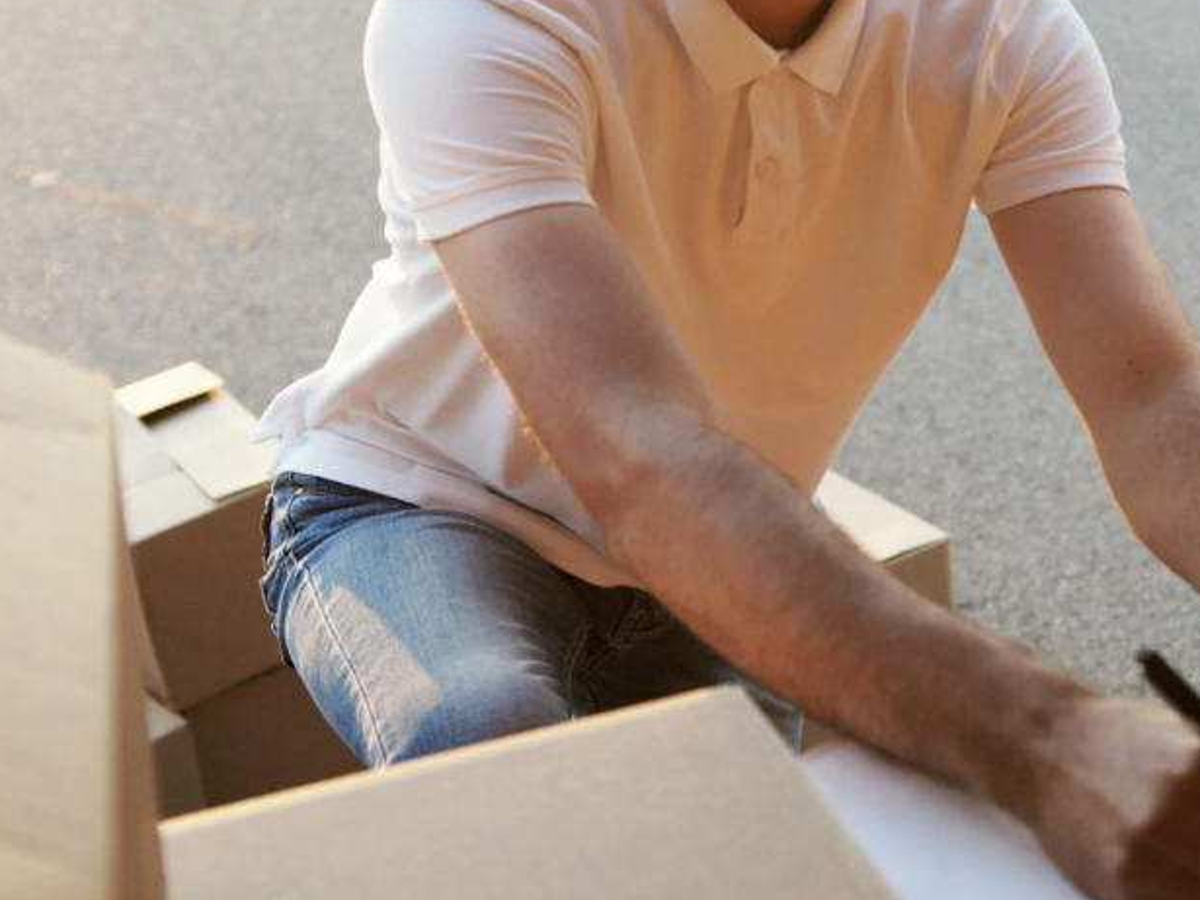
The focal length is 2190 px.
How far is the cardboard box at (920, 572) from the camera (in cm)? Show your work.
Edges: (835, 470), (819, 745)
True span ≈ 30.5 cm
Span in pixels = √((835 − 819)² + (745 − 470)²) = 275 px
Distance from the camera = focal length × true span / span in pixels = 2190 × 30.5 / 275 = 242.9 cm
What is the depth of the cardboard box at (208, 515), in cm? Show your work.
Edges: (187, 362), (215, 695)
True span ≈ 34.1 cm
Span in pixels = √((215 − 187)² + (695 − 362)²) = 334 px
Distance from the camera = focal length × true span / span in pixels = 2190 × 34.1 / 334 = 223.6 cm
